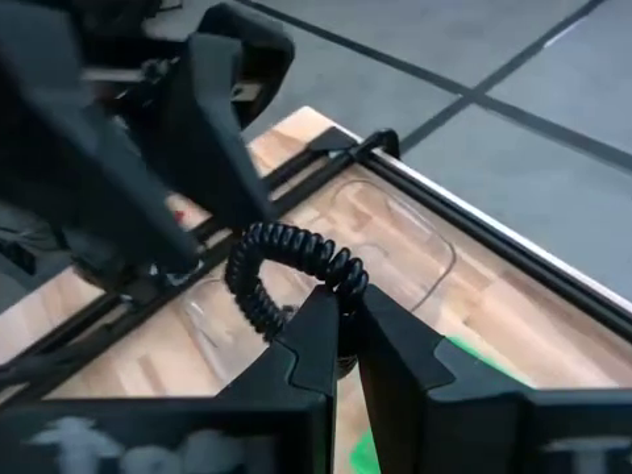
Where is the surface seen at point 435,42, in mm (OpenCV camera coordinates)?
(677, -1104, 2425)

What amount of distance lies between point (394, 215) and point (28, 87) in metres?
0.528

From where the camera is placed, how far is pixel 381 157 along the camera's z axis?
658mm

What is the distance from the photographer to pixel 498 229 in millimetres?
536

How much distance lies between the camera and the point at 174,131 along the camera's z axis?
15.8cm

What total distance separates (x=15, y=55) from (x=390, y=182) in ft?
1.861

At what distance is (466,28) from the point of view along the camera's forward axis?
2.433m

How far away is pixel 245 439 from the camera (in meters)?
0.036

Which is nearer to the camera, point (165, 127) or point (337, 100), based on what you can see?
point (165, 127)

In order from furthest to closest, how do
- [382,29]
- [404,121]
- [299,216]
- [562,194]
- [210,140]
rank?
[382,29] → [404,121] → [562,194] → [299,216] → [210,140]

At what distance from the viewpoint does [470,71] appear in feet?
7.163

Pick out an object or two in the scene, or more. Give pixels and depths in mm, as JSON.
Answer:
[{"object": "black spring keychain", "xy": [292, 261], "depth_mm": 109}]

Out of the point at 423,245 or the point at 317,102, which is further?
the point at 317,102

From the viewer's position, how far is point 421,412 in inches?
2.38

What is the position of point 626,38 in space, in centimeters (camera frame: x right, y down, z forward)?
(149.3, -95.4, 204.8)

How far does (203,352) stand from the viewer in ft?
1.759

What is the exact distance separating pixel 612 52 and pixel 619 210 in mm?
1000

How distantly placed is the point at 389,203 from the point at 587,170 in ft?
4.564
